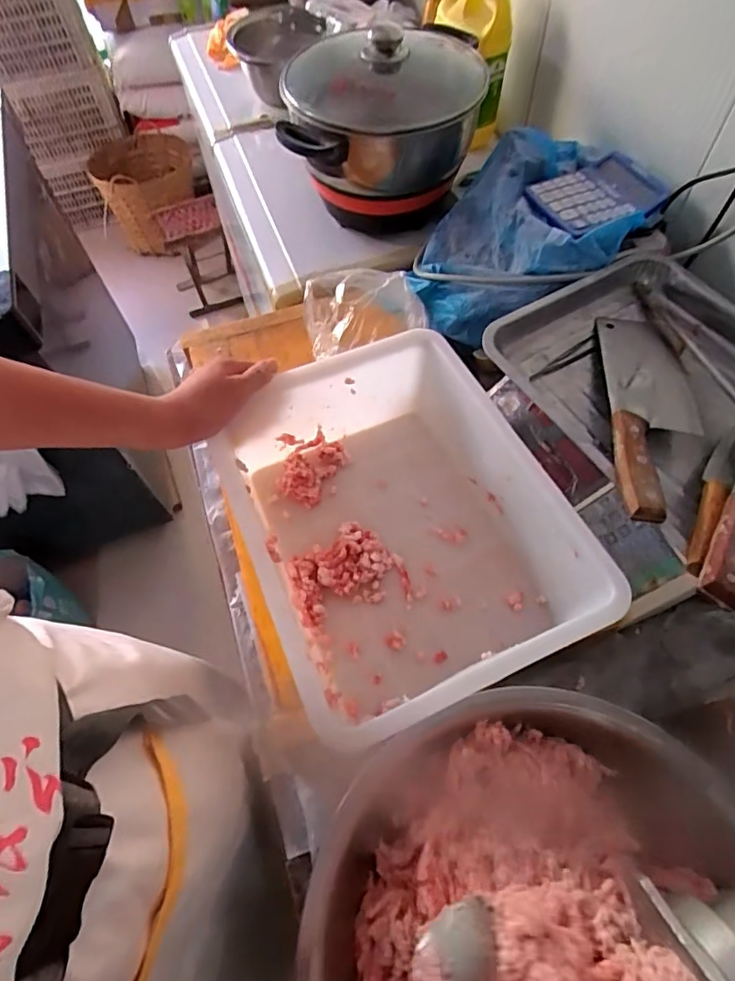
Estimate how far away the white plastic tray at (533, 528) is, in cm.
54.8
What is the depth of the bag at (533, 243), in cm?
72.2
